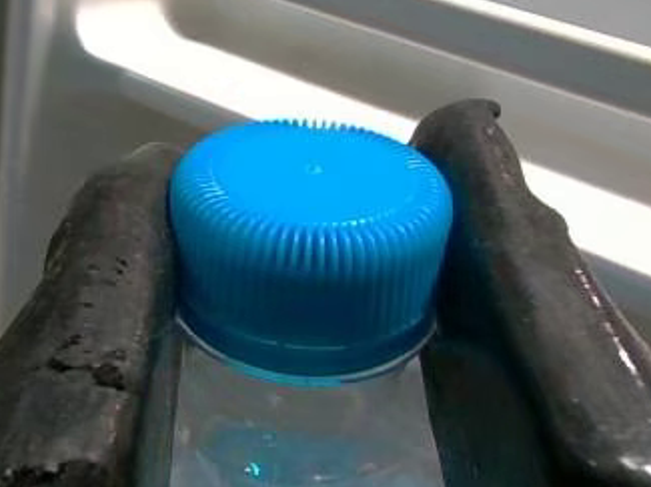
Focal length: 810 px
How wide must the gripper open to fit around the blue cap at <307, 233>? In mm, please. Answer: roughly 26 mm
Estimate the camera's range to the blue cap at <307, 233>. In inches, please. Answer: It's about 2.8 in away.
